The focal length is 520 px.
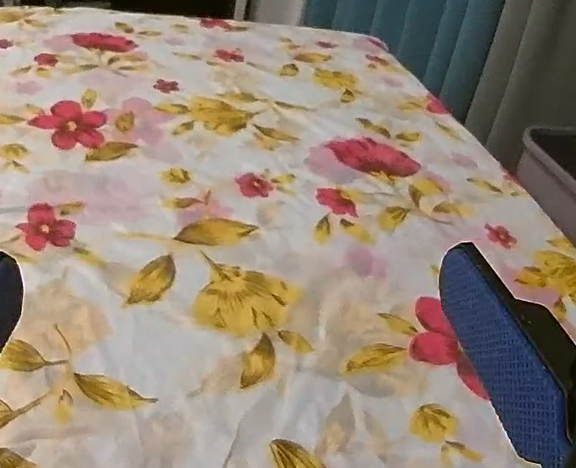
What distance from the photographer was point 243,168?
0.42m

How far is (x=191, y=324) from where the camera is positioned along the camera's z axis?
0.940ft

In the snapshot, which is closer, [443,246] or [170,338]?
[170,338]

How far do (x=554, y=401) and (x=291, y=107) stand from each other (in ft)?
1.56

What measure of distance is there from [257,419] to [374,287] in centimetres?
12.8

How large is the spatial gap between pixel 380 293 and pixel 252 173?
0.15 metres

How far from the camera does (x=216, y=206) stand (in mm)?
372

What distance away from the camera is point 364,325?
31.3cm

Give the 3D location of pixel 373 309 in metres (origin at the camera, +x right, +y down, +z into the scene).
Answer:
(0.054, 0.049, 0.324)

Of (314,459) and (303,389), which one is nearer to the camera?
(314,459)

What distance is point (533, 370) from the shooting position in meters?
0.08

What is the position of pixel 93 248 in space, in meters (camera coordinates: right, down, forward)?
(-0.122, 0.013, 0.313)

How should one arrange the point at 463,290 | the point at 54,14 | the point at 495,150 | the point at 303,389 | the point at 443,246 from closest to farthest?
1. the point at 463,290
2. the point at 303,389
3. the point at 443,246
4. the point at 54,14
5. the point at 495,150

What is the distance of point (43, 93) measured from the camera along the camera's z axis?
447 mm

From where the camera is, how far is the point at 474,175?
482 mm

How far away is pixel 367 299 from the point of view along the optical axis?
0.33 meters

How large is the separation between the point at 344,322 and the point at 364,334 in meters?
0.01

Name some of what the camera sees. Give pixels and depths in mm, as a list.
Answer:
- floral-covered table (153, 217): 349 mm
